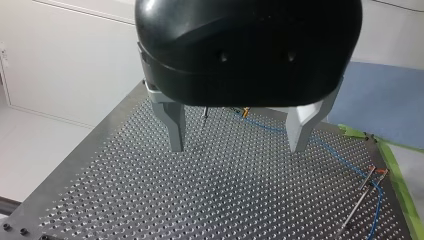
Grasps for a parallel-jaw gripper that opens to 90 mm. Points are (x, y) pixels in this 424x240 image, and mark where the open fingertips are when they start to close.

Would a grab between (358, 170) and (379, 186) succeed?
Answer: Yes

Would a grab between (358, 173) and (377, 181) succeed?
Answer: Yes

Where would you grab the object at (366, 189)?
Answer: [[358, 169], [381, 187]]

